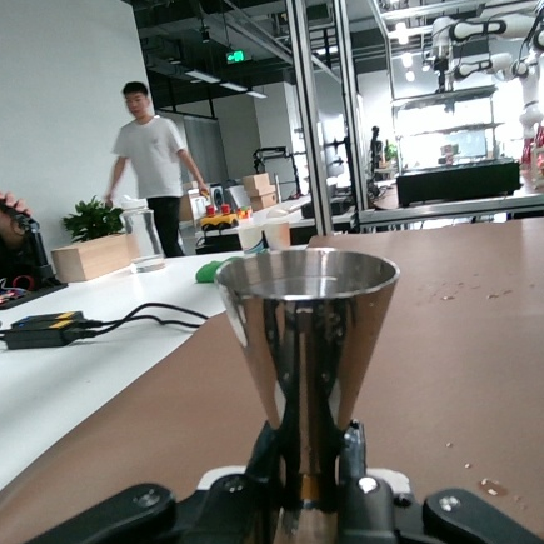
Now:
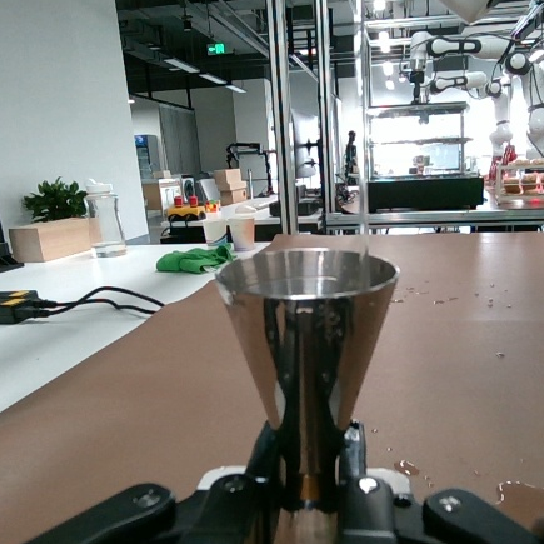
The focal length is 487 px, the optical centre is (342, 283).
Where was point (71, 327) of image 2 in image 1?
[119, 346]
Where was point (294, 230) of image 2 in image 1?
[329, 231]
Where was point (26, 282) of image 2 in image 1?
[72, 302]
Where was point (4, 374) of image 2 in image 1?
[58, 399]
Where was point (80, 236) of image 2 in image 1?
[119, 253]
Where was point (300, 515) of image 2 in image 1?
moved
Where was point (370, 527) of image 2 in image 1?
on the gripper
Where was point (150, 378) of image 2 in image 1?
[203, 396]
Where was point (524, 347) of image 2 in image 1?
out of view
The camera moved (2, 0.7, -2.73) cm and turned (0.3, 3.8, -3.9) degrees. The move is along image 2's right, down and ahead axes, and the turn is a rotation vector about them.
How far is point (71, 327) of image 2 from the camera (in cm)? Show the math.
In image 1: (119, 346)
Lens distortion: small
Without the rotation = (119, 346) rotated by (-0.3, -3.8, 3.9) degrees = (74, 334)
Shift in y = 334 - 327 = 7 px, too small to triangulate
Depth by eye ≈ 72.3 cm
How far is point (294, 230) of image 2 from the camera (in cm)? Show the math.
In image 1: (329, 231)
Lens distortion: small
Without the rotation = (329, 231) rotated by (-0.3, -3.8, 3.9) degrees = (300, 232)
Shift in x = 300 - 294 = 6 px, too small to triangulate
Depth by eye ≈ 152.7 cm
